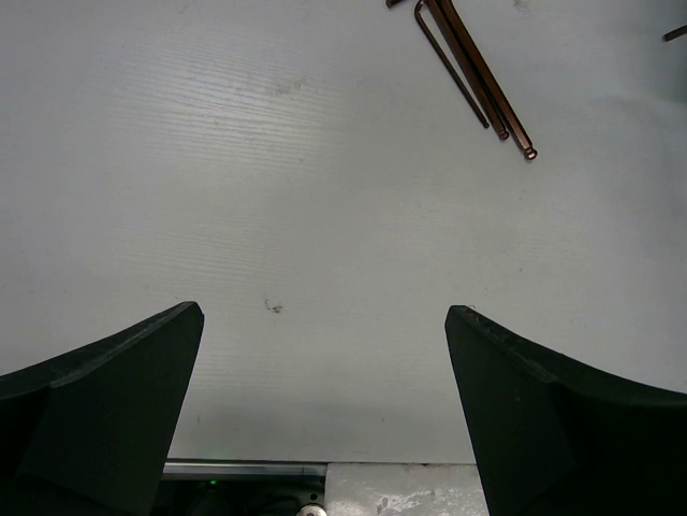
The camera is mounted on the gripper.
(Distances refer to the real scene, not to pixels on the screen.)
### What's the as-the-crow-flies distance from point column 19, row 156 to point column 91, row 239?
about 8.2 centimetres

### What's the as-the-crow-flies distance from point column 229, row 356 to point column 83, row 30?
about 28.3 centimetres

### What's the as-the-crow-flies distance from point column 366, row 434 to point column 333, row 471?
about 4.4 centimetres

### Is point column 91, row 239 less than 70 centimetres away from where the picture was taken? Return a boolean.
true

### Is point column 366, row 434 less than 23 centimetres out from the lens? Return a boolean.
false

